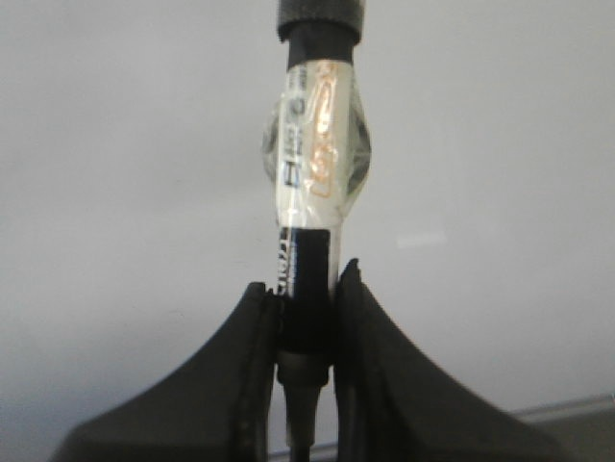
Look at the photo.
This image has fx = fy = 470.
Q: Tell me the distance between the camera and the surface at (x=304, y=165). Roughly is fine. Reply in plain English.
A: Roughly 108 mm from the viewpoint.
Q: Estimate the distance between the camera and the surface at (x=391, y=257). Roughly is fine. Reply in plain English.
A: The surface at (x=391, y=257) sits about 302 mm away.
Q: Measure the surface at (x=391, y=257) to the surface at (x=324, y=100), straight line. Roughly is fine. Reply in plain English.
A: ~208 mm
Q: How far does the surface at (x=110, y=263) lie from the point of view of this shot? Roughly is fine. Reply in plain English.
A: The surface at (x=110, y=263) sits about 278 mm away.
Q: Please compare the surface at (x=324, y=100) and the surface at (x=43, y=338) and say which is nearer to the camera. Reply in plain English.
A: The surface at (x=324, y=100) is closer to the camera.
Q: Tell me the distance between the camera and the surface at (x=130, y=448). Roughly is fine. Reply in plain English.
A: Close to 52 mm.
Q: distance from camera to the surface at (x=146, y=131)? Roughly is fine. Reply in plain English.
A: The camera is 240 mm from the surface at (x=146, y=131).
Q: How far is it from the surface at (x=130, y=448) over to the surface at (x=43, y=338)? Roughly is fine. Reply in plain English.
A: Close to 293 mm.
